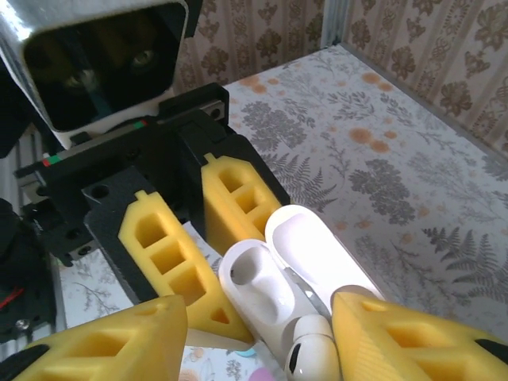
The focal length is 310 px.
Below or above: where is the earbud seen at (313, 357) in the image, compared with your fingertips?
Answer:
The earbud seen at (313, 357) appears below the fingertips in the image.
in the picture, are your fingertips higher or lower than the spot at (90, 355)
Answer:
The fingertips are higher in the picture.
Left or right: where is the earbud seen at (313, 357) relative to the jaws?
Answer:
My answer: right.
